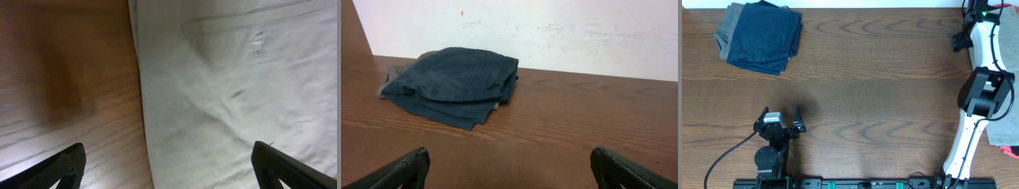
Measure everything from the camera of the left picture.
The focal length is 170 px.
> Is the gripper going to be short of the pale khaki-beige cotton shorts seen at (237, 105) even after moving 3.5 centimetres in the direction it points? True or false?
true
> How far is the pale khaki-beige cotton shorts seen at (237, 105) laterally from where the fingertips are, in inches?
2.7 inches right
